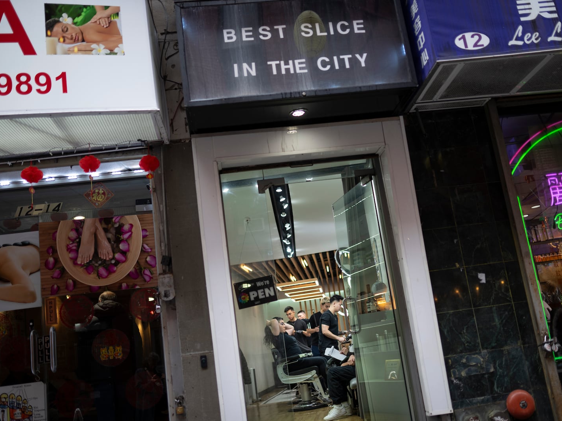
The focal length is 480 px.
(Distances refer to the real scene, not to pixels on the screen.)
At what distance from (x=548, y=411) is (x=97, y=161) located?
4.09 meters

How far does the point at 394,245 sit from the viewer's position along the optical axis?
4.25 meters

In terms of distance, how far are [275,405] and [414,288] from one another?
1508 mm

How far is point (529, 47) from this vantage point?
11.2 ft

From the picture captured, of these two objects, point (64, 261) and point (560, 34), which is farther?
point (64, 261)

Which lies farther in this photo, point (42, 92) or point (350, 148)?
point (350, 148)

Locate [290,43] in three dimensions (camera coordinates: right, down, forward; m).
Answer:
(0.07, -1.24, 3.60)

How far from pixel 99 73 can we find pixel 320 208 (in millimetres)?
4679

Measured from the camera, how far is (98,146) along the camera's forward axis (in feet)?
13.4

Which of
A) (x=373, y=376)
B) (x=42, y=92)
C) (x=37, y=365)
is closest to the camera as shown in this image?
(x=42, y=92)

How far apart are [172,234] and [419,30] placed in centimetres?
250

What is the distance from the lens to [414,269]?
4005mm

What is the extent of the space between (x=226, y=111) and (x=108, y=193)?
136 centimetres

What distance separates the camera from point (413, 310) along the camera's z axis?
394 centimetres

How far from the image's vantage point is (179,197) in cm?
408

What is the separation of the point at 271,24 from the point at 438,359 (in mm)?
2936

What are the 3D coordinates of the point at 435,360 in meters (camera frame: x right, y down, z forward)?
(1.25, 1.21, 3.87)

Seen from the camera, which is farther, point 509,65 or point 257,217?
point 257,217

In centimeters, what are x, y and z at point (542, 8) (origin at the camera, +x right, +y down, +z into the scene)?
(192, -149, 350)

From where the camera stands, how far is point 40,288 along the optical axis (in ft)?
13.3

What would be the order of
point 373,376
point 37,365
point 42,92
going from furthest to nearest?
point 373,376 > point 37,365 > point 42,92

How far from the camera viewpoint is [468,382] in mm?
3873

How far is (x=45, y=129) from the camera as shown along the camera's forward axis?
140 inches
